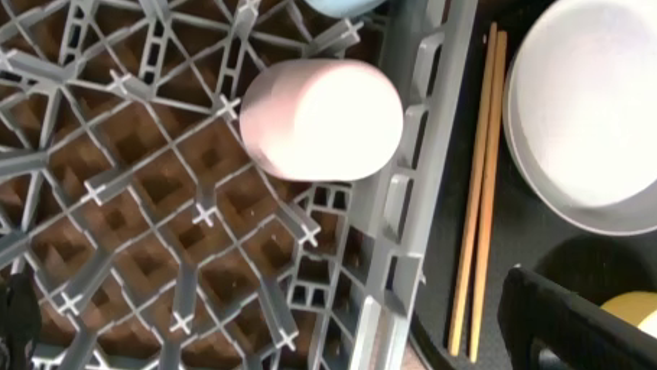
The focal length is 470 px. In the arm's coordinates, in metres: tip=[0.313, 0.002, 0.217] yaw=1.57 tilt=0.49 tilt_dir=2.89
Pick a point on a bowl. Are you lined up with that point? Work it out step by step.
Bowl: at (620, 109)
Going straight down, the gripper lands at: (228, 186)
Error right in the image ≈ 0.299 m
Error up in the image ≈ 0.057 m
Image right, in the arm's axes = (cos(yaw), sin(yaw)) = (cos(1.57), sin(1.57)) = (0.001, 1.000)
Image up, in the arm's axes = (-sin(yaw), cos(yaw)) = (-1.000, 0.001)
Move = error right * image right + error up * image up = 0.299 * (0.001, 1.000) + 0.057 * (-1.000, 0.001) = (-0.057, 0.299) m
Target = tip + move = (0.313, 0.002) + (-0.057, 0.299) = (0.256, 0.301) m
Length of the move = sqrt((-0.057)^2 + 0.299^2) = 0.304 m
Lined up (within 0.02 m)? 0.304 >= 0.02, so no
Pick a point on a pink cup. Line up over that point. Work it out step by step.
Pink cup: at (321, 116)
Going straight down, the gripper lands at: (228, 186)
Error right in the image ≈ 0.039 m
Error up in the image ≈ 0.043 m
Image right, in the arm's axes = (cos(yaw), sin(yaw)) = (cos(1.57), sin(1.57)) = (0.001, 1.000)
Image up, in the arm's axes = (-sin(yaw), cos(yaw)) = (-1.000, 0.001)
Move = error right * image right + error up * image up = 0.039 * (0.001, 1.000) + 0.043 * (-1.000, 0.001) = (-0.043, 0.039) m
Target = tip + move = (0.313, 0.002) + (-0.043, 0.039) = (0.270, 0.041) m
Length of the move = sqrt((-0.043)^2 + 0.039^2) = 0.058 m
Already lined up (within 0.02 m)? 0.058 >= 0.02, so no
